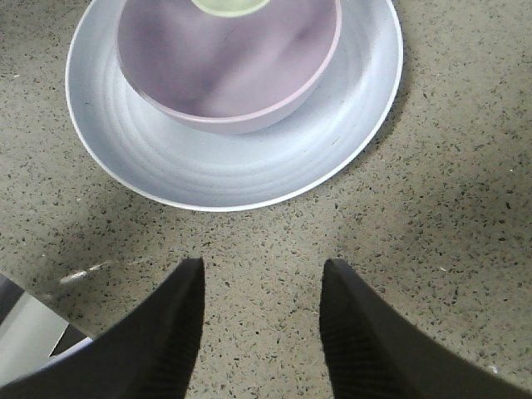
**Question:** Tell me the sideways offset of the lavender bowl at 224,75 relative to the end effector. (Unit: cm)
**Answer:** left: 2.7

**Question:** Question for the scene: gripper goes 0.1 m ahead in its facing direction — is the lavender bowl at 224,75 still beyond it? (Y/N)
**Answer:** Y.

